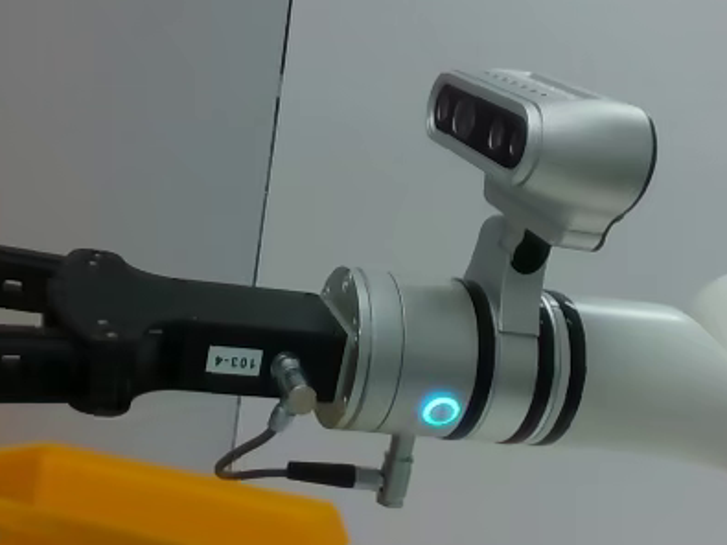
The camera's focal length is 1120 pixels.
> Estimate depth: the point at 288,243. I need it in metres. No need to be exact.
0.91
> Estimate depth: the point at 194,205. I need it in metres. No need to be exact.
0.81
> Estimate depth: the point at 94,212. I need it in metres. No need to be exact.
0.70
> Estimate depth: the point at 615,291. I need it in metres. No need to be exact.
0.84
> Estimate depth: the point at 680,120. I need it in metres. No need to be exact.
0.83
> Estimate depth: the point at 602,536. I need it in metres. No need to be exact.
0.84
